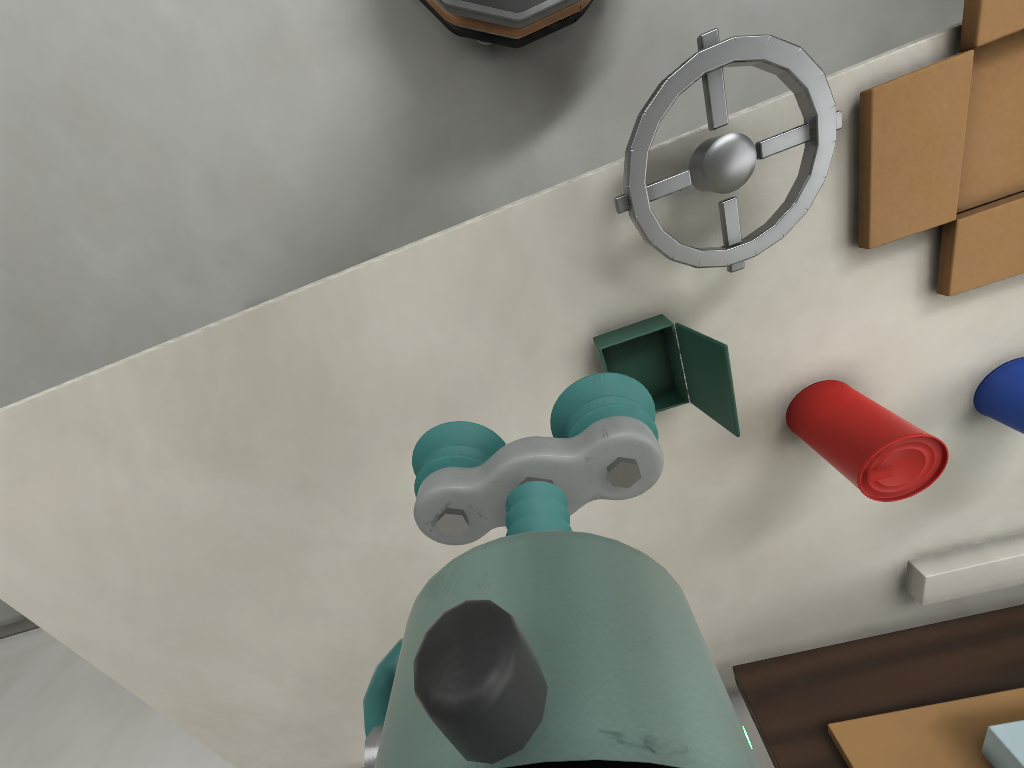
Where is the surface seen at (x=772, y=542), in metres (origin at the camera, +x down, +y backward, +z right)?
(0.236, -0.608, 0.387)

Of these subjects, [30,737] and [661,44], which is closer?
[661,44]

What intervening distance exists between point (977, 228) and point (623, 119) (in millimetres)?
901

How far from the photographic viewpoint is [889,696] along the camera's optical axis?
0.566 m

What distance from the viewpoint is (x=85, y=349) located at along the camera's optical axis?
53.54 inches

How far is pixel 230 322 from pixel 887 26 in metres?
1.585

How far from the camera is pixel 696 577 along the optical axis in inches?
25.20

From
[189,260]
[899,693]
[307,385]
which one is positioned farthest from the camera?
[189,260]

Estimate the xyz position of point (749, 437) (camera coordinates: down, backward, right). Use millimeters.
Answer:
(69, -525, 305)

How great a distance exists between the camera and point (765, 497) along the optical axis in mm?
570

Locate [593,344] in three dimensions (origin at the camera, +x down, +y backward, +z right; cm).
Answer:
(-4.5, -46.6, 9.3)

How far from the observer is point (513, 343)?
1.524 feet

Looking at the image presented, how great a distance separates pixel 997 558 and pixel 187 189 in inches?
74.32

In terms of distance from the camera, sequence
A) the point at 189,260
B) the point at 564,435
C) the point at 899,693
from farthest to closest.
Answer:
the point at 189,260, the point at 899,693, the point at 564,435

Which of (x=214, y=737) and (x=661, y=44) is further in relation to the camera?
(x=661, y=44)

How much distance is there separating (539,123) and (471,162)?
207 mm

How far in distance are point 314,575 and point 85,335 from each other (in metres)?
1.379

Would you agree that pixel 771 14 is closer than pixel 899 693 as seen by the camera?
No

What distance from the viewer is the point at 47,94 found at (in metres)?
1.053

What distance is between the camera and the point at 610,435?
0.337 feet

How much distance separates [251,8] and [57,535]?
1.187m

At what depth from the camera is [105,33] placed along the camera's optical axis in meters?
1.000

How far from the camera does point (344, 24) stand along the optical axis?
3.274ft
